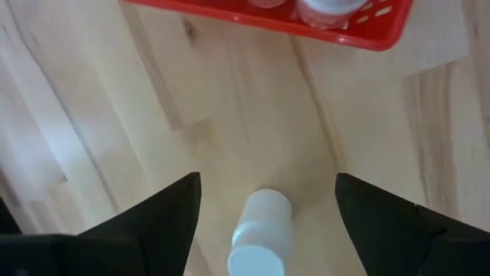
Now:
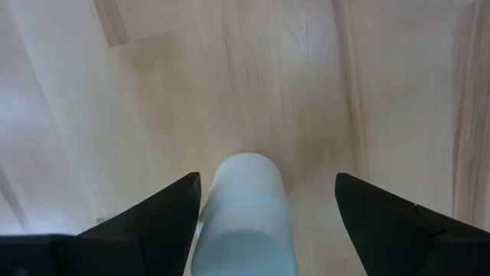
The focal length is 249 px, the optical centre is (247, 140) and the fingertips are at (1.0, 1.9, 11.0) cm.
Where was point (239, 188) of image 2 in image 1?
[257, 216]
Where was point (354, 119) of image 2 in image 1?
[335, 156]
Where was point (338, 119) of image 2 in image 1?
[325, 160]
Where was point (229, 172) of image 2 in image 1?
[251, 204]
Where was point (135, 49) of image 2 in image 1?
[188, 131]
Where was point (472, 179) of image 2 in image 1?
[441, 200]
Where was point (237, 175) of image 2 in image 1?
[256, 206]
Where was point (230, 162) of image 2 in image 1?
[252, 197]
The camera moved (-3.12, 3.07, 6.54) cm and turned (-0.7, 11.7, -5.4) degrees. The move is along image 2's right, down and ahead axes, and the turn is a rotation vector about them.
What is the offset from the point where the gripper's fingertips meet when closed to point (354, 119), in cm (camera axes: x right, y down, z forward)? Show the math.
Match in image 1: (335, 156)
Lens distortion: small
With the camera's turn undone = (335, 156) rotated by (0.7, -11.7, 5.4) degrees = (279, 158)
Shift in x = 279 - 354 = -75 px
Pixels from centre = 279 - 247 = 32 px
Depth = (focal length * move right - pixels from centre * move ahead) / shift = (249 * (-3.12) - 32 * 6.54) / (-75) = (-776.88 - 209.28) / (-75) = -986.16 / (-75) = 13.1 cm
Right of the camera = (x - centre x) * depth / focal length = (354 - 247) * 13.1 / 249 = 5.6 cm
Down from the camera = (y - centre y) * depth / focal length = (119 - 140) * 13.1 / 249 = -1.1 cm
From the fingertips = (right, down, depth) - fingertips = (5.6, -1.1, 13.1) - (1.0, 1.9, 11.0) = (4.6, -3.0, 2.1) cm
Between the fingers? no
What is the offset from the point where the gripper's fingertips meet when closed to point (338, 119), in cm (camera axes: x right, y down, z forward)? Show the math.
Match in image 1: (325, 160)
Lens distortion: small
With the camera's turn undone = (325, 160) rotated by (0.7, -11.7, 5.4) degrees = (270, 161)
Shift in x = 270 - 338 = -68 px
Pixels from centre = 270 - 247 = 23 px
Depth = (focal length * move right - pixels from centre * move ahead) / shift = (249 * (-3.12) - 23 * 6.54) / (-68) = (-776.88 - 150.42) / (-68) = -927.3 / (-68) = 13.6 cm
Right of the camera = (x - centre x) * depth / focal length = (338 - 247) * 13.6 / 249 = 5.0 cm
Down from the camera = (y - centre y) * depth / focal length = (119 - 140) * 13.6 / 249 = -1.1 cm
From the fingertips = (right, down, depth) - fingertips = (5.0, -1.1, 13.6) - (1.0, 1.9, 11.0) = (4.0, -3.0, 2.6) cm
Between the fingers? no
